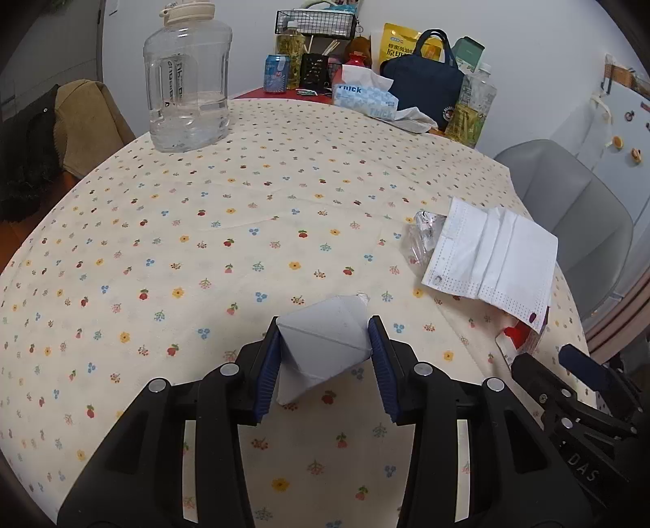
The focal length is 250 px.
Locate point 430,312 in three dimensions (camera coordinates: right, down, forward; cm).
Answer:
(7.3, 3.6, 16.0)

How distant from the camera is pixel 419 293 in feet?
0.556

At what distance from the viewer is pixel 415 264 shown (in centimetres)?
18.8

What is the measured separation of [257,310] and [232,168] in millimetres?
175

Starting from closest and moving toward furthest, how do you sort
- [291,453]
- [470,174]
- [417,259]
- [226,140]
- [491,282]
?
1. [291,453]
2. [491,282]
3. [417,259]
4. [226,140]
5. [470,174]

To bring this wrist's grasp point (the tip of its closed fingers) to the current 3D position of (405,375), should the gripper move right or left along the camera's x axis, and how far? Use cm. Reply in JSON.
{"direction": "right", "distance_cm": 2.7}

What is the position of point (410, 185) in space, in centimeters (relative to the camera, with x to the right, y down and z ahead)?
(10.3, -9.0, 27.7)

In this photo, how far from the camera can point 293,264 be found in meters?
0.170

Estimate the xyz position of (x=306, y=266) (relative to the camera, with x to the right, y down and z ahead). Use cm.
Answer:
(-1.2, 0.4, 17.1)

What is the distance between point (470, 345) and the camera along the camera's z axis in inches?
5.72

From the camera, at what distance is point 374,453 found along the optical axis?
0.314ft

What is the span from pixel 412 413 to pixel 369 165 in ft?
0.926

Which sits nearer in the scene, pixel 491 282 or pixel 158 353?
pixel 158 353

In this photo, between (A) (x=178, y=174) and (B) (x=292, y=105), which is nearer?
(A) (x=178, y=174)

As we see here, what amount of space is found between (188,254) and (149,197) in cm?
10.2

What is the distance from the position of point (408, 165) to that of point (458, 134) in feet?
1.005

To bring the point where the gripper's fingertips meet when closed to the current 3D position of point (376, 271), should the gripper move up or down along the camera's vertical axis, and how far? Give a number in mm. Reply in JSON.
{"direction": "up", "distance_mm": 27}

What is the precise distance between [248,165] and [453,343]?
0.844 ft

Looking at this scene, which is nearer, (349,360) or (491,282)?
(349,360)

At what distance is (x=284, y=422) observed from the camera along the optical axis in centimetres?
10.2

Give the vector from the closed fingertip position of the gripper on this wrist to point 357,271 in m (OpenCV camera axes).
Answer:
(0.023, -0.027, 0.044)

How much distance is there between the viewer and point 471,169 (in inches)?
14.92

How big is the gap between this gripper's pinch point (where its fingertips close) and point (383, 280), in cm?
6.3

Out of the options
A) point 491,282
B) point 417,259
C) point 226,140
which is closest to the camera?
point 491,282

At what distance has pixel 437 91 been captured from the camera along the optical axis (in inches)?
18.69

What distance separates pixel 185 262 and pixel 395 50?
80.2cm

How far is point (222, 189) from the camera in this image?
0.217 metres
